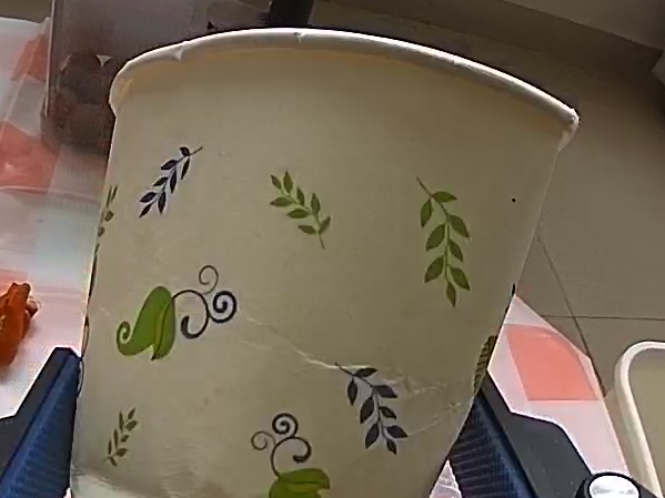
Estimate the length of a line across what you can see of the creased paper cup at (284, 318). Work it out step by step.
Physical span ≈ 6.0 cm
Opposite edges: (97, 249), (476, 390)
Apparent span = √((476 - 97)² + (390 - 249)²) = 404 px
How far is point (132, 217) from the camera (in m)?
0.098
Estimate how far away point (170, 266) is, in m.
0.091
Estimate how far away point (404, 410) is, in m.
0.086
